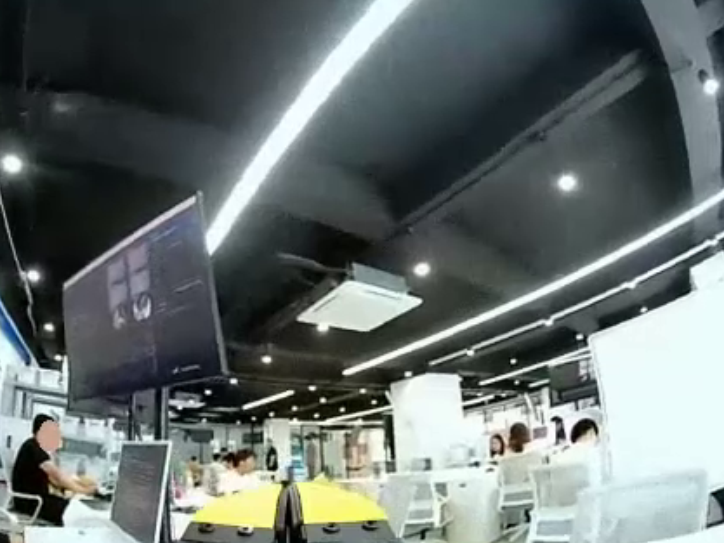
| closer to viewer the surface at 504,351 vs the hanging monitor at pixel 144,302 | The hanging monitor at pixel 144,302. |
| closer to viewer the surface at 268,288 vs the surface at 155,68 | The surface at 155,68. |
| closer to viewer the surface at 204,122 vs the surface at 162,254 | The surface at 162,254. |
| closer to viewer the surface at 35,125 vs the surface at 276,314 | The surface at 35,125. |
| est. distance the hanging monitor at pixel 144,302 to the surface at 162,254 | 0.11 m. |
